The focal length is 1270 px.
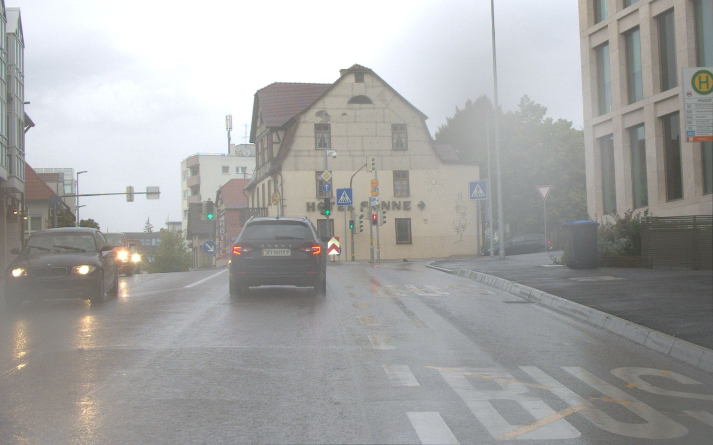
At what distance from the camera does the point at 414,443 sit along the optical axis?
8276 mm

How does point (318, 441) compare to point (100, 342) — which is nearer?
point (318, 441)

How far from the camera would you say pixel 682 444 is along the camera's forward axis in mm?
8370

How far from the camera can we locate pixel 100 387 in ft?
35.7

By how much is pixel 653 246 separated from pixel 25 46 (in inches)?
949

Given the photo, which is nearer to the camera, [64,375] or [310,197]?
[64,375]

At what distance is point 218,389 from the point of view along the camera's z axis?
35.0 ft

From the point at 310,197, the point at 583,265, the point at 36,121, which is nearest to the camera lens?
the point at 583,265

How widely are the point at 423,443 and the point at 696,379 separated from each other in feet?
14.3

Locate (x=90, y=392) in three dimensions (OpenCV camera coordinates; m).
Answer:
(-2.19, 1.44, 10.57)

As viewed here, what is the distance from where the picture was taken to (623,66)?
50391 millimetres

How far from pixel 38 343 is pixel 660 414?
795cm

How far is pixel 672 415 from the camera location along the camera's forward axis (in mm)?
9502

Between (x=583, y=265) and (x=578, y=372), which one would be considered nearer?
(x=578, y=372)

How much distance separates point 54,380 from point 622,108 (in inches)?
1637

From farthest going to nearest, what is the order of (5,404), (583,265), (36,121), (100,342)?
(36,121)
(583,265)
(100,342)
(5,404)

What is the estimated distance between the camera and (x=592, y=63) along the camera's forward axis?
53085 mm

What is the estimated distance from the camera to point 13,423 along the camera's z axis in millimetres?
9109

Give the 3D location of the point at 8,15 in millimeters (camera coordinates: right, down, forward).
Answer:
(-11232, -6537, 41375)

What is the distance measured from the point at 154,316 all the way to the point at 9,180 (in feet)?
91.4

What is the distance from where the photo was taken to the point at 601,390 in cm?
1073

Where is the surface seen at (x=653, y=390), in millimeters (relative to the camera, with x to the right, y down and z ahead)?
(2552, 1459, 10844)

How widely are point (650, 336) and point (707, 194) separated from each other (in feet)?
101
